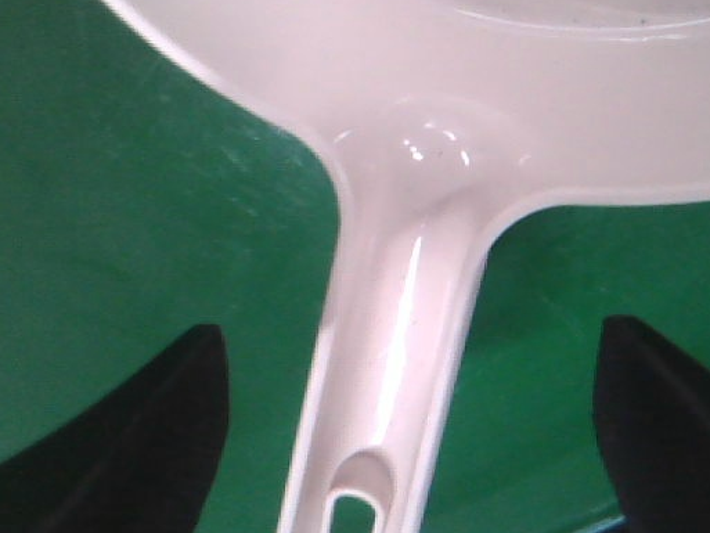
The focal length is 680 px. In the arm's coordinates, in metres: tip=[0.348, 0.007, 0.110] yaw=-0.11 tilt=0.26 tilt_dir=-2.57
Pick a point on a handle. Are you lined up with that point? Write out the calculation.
Handle: at (392, 350)
Where the gripper would land: (430, 304)
Offset right in the picture ≈ -0.008 m
Offset up in the picture ≈ -0.012 m
Picture right, in the arm's axes = (cos(yaw), sin(yaw)) = (cos(-0.11), sin(-0.11)) = (0.994, -0.110)
Picture up, in the arm's axes = (-sin(yaw), cos(yaw)) = (0.110, 0.994)
Move = offset right · picture right + offset up · picture up = -0.008 · (0.994, -0.110) + (-0.012) · (0.110, 0.994) = (-0.009, -0.011) m
Target = tip + move = (0.348, 0.007) + (-0.009, -0.011) = (0.339, -0.004) m
Distance to move = √((-0.009)² + (-0.011)²) = 0.014 m
Lined up (within 0.02 m)? 0.014 < 0.02, so yes
